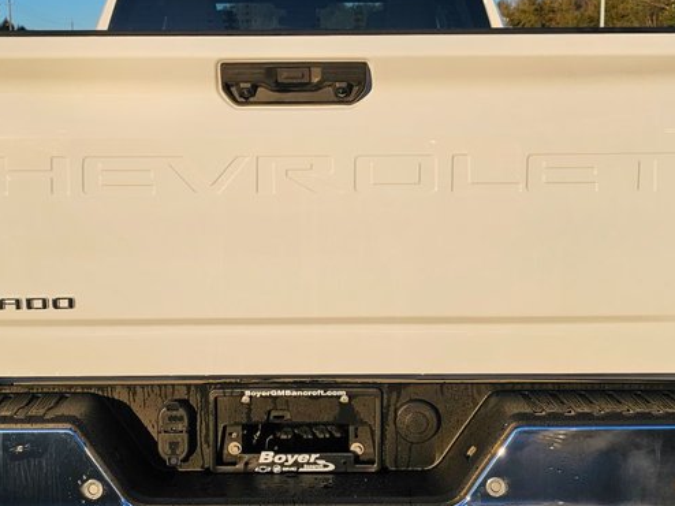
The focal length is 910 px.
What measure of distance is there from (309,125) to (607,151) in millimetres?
707

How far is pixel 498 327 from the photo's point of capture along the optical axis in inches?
88.9

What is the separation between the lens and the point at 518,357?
228 cm

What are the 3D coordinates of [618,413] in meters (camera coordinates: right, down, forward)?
(0.65, 0.37, 2.21)

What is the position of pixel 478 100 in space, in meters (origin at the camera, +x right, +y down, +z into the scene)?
(0.34, -0.36, 2.17)

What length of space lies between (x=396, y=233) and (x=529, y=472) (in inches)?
24.9

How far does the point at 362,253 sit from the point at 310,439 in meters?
0.51

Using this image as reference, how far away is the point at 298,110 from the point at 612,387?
103 centimetres

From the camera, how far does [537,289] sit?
2.23m

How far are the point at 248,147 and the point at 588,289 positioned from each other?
88 centimetres

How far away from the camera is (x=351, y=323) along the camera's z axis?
2245 millimetres

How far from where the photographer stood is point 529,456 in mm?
2202

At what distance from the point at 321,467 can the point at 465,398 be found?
0.40 m

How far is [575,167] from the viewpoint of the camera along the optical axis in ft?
7.17

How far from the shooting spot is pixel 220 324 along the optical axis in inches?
87.5

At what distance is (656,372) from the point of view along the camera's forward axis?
230cm

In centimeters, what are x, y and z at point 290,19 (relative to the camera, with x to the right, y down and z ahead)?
(-23, -113, 434)

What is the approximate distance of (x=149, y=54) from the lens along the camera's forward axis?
207 centimetres
